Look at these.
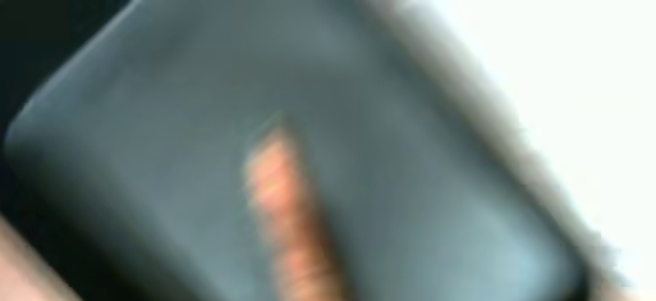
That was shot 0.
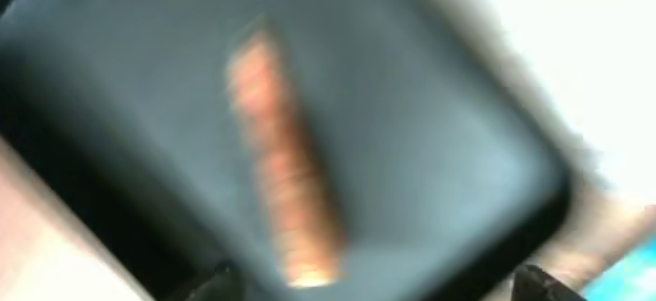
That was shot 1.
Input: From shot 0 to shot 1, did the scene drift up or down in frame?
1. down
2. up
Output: 2.
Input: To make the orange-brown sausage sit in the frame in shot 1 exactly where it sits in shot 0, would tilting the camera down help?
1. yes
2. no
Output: 2.
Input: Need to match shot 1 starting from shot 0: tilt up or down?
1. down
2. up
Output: 1.
